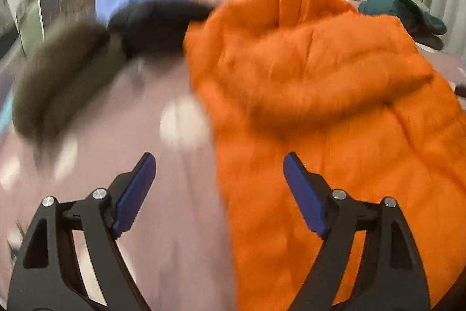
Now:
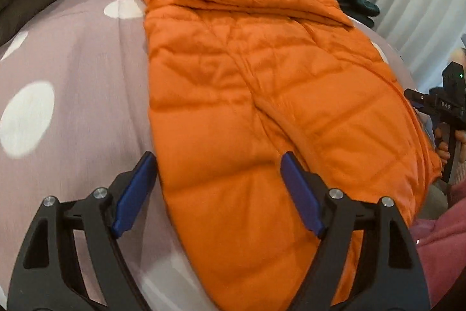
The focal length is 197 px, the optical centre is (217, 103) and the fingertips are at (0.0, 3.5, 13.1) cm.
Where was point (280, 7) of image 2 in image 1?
[371, 99]
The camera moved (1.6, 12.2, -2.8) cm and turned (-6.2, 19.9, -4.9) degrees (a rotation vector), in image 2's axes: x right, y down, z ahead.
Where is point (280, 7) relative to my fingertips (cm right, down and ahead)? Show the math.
Same point in image 1: (371, 99)
Lens distortion: too large to triangulate
Depth by eye ≈ 26.1 cm
Right of the camera ≈ 9.4 cm
Down from the camera ≈ -14.4 cm
Offset = (right, down, depth) - fingertips = (9.4, -14.4, 26.1) - (0.0, 3.5, 13.1) = (9.4, -17.9, 13.0) cm
Between the fingers? no
